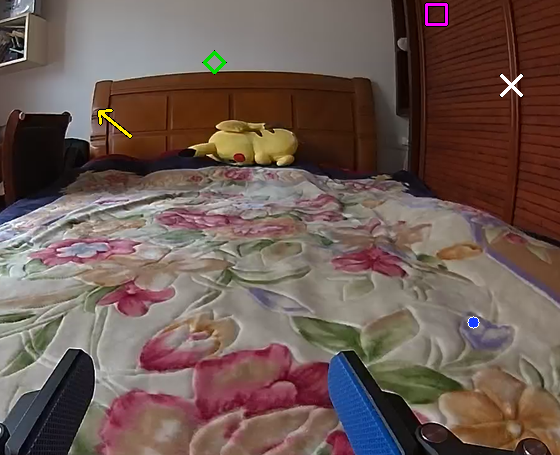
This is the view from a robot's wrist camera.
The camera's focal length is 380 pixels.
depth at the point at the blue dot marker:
1.3 ft
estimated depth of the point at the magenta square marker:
4.3 ft
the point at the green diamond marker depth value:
6.2 ft
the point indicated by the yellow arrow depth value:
6.0 ft
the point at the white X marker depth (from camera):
3.1 ft
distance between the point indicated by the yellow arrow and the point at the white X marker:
6.0 ft
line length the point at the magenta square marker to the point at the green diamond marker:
3.7 ft
